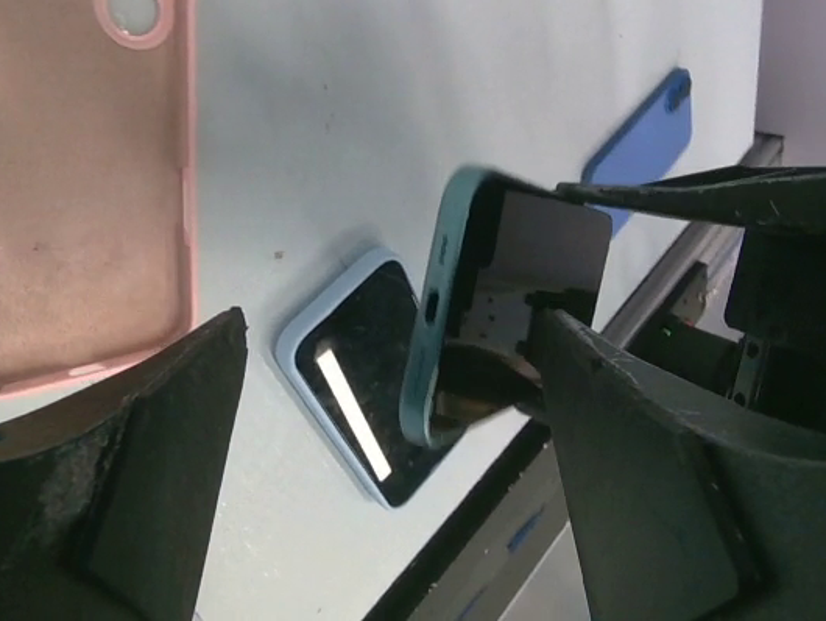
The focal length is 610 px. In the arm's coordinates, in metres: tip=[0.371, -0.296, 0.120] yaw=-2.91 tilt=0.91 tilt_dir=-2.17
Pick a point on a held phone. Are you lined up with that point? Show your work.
Held phone: pixel (493, 309)
Spot straight below the gripper: (389, 323)
Gap right in the image ≈ 0.024 m
Gap up in the image ≈ 0.001 m
Image right, in the arm's axes = (cos(yaw), sin(yaw)) = (cos(-2.91), sin(-2.91)) = (-0.973, -0.230)
Image up, in the arm's axes = (-sin(yaw), cos(yaw)) = (0.230, -0.973)
Move = gap right × image right + gap up × image up = 0.024 × (-0.973, -0.230) + 0.001 × (0.230, -0.973) = (-0.023, -0.006) m
New position = tip + move = (0.371, -0.296) + (-0.023, -0.006) = (0.348, -0.302) m
Distance to move = √((-0.023)² + (-0.006)²) = 0.024 m
Lined up (within 0.02 m)? 0.024 ≥ 0.02, so no
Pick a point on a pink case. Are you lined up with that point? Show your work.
Pink case: pixel (49, 138)
Spot straight below the gripper: (389, 323)
Gap right in the image ≈ -0.043 m
Gap up in the image ≈ 0.040 m
Image right, in the arm's axes = (cos(yaw), sin(yaw)) = (cos(-2.91), sin(-2.91)) = (-0.973, -0.230)
Image up, in the arm's axes = (-sin(yaw), cos(yaw)) = (0.230, -0.973)
Move = gap right × image right + gap up × image up = -0.043 × (-0.973, -0.230) + 0.040 × (0.230, -0.973) = (0.051, -0.029) m
New position = tip + move = (0.371, -0.296) + (0.051, -0.029) = (0.422, -0.325) m
Distance to move = √(0.051² + (-0.029)²) = 0.059 m
Lined up (within 0.02 m)? 0.059 ≥ 0.02, so no
